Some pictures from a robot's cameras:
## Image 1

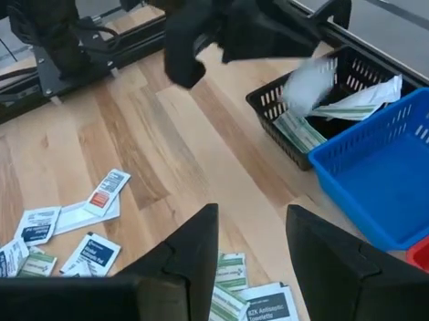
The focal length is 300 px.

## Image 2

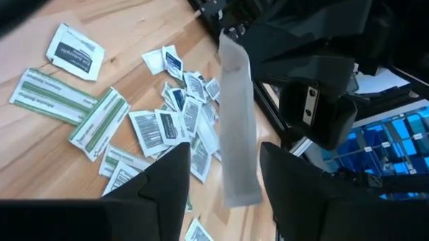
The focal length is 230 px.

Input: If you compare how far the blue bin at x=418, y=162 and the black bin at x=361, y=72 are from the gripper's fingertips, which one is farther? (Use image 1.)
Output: The black bin.
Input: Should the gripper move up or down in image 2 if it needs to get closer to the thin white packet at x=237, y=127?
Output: Up.
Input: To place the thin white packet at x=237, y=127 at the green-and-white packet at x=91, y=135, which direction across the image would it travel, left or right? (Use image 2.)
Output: Left.
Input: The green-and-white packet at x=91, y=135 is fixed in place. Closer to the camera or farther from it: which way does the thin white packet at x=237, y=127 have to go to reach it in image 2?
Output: Farther.
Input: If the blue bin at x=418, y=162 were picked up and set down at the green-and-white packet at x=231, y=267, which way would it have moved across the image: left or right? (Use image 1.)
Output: Left.
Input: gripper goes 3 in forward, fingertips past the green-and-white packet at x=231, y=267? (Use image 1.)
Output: No.
